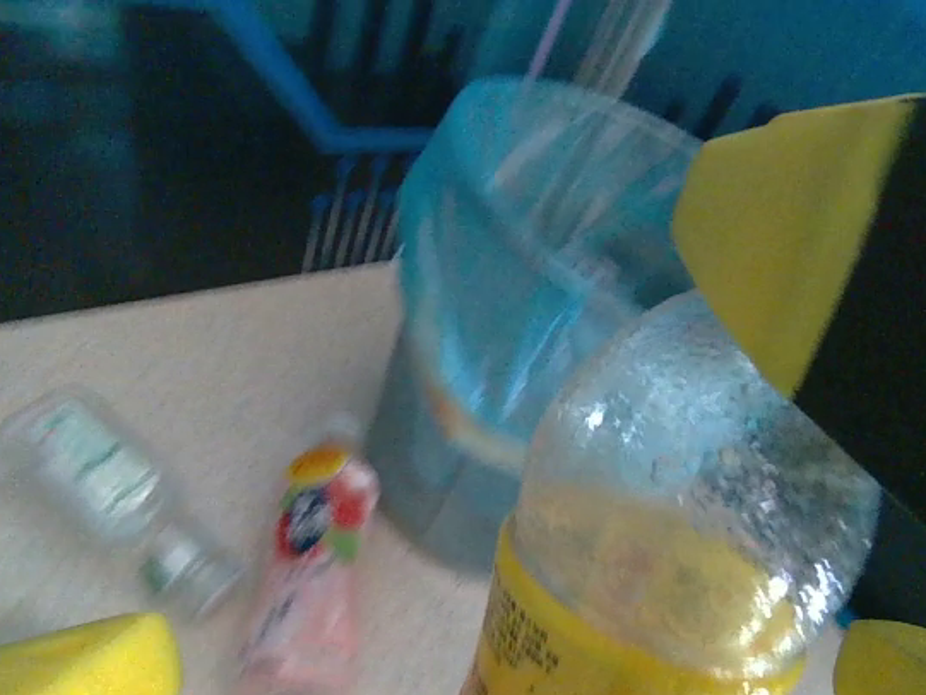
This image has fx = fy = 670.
To get the pink bottle near (298, 651) sliding toward the juice bottle near (687, 534), which side of it do I hit, right or left, camera view? left
Suppose the juice bottle near (687, 534) and the pink bottle near (298, 651) traded spots. Would the juice bottle near (687, 534) then be farther from the camera than the pink bottle near (298, 651)? yes
If the pink bottle near (298, 651) had been mistakenly moved to exactly where the juice bottle near (687, 534) is, which way would it need to go back in the image, right or left? left
Is the sign of range_to(the juice bottle near (687, 534)) minus range_to(the pink bottle near (298, 651)) negative or positive? negative
